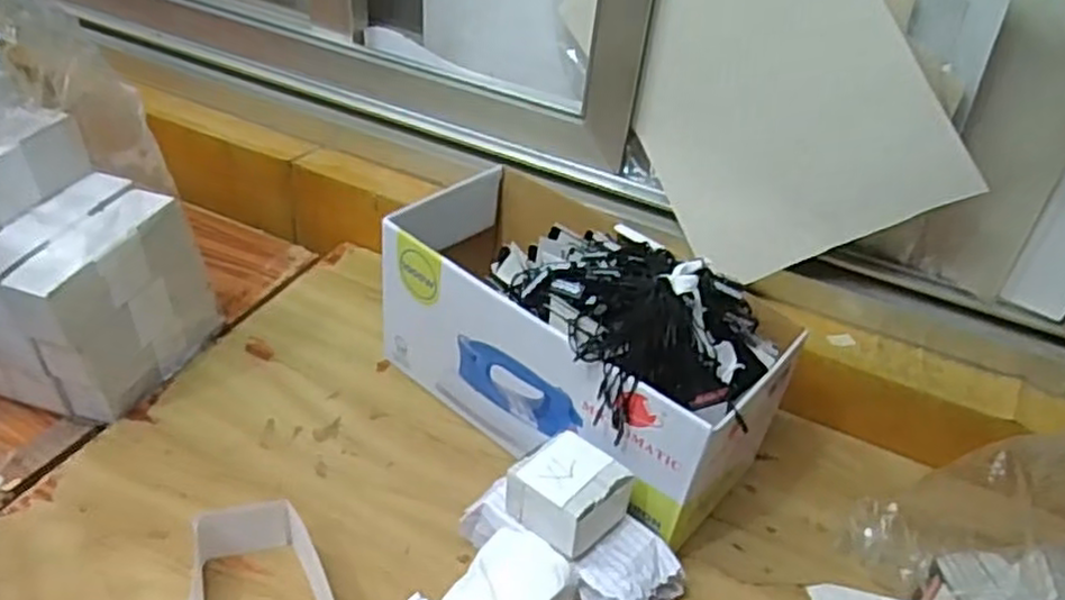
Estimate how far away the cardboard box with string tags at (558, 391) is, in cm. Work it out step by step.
Edges: (381, 230), (759, 450)
Actual span ≈ 30.8 cm
Span in pixels = sqrt((759 - 381)^2 + (450 - 230)^2) = 437 px
Focal length ≈ 790 px
Depth = focal length * actual span / span in pixels = 790 * 30.8 / 437 = 55.7 cm
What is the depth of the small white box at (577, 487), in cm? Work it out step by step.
Edges: (522, 458), (615, 526)
Actual span ≈ 6.9 cm
Span in pixels = sqrt((615 - 522)^2 + (526 - 458)^2) = 115 px
Depth = focal length * actual span / span in pixels = 790 * 6.9 / 115 = 47.4 cm
